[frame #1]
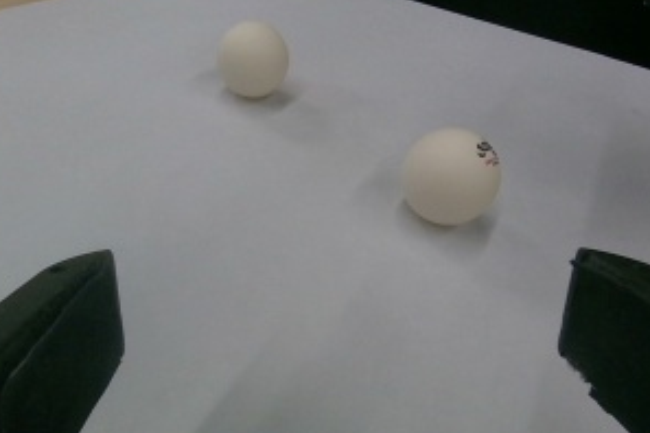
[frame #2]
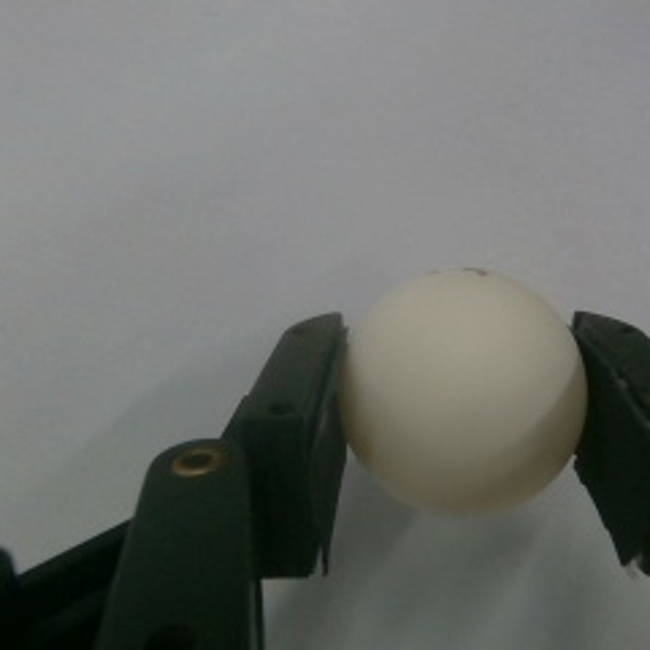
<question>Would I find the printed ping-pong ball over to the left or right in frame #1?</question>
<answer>right</answer>
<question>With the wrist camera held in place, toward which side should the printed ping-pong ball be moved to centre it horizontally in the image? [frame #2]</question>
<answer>left</answer>
